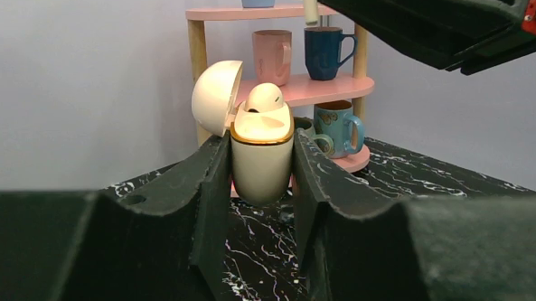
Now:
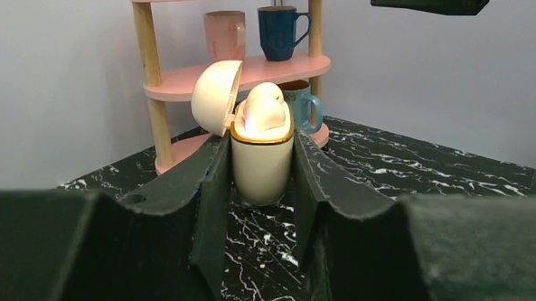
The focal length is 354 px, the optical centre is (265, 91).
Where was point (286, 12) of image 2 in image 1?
[332, 33]
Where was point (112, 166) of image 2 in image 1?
[158, 172]
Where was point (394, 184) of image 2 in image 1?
hidden
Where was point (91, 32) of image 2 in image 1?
[149, 46]
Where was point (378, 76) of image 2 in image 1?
[423, 101]
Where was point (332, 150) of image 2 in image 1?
[372, 172]
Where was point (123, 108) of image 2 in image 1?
[172, 118]
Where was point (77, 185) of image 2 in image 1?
[126, 187]
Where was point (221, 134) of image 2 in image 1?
on the gripper
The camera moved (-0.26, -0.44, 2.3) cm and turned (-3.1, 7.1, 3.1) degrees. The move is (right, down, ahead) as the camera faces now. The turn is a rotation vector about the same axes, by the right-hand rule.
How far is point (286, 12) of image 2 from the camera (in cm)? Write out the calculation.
In image 1: (332, 33)
Lens distortion: small
With the camera's turn undone = (332, 33) rotated by (3.1, -7.1, -3.1) degrees = (284, 12)
Parallax in x = 284 - 286 = -2 px, too small to triangulate
Depth ≈ 73.1 cm
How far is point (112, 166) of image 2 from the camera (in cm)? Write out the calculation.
In image 1: (158, 172)
Lens distortion: small
With the camera's turn undone = (158, 172) rotated by (3.1, -7.1, -3.1) degrees = (114, 162)
Parallax in y = 162 - 166 = -4 px, too small to triangulate
Depth ≈ 75.5 cm
